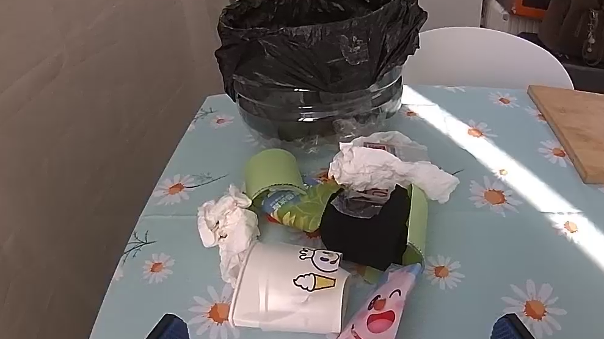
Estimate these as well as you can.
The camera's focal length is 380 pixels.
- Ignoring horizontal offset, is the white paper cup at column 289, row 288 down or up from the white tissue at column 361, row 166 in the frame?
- Down
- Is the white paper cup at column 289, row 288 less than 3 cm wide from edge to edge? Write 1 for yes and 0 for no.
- 0
